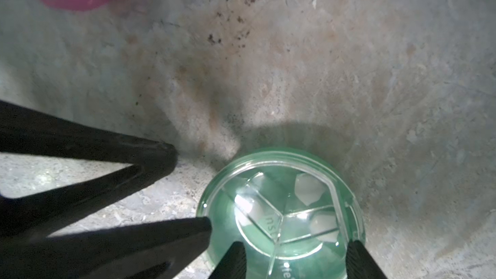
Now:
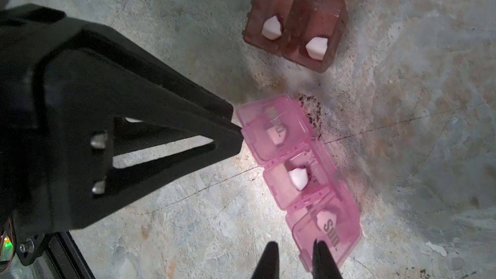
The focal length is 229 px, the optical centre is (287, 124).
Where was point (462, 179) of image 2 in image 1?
out of view
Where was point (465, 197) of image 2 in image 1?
out of view
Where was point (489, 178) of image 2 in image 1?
out of view
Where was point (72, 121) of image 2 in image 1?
moved
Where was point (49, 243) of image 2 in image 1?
out of view
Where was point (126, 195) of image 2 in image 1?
moved
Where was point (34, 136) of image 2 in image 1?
moved
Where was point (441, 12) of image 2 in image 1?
out of view
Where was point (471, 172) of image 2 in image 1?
out of view
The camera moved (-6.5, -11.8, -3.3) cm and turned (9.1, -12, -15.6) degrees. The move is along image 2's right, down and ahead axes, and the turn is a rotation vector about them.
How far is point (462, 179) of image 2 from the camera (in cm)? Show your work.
In image 1: out of view, so can't triangulate
Estimated depth ≈ 12.8 cm
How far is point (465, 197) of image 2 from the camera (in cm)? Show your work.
In image 1: out of view, so can't triangulate
Estimated depth ≈ 12.8 cm
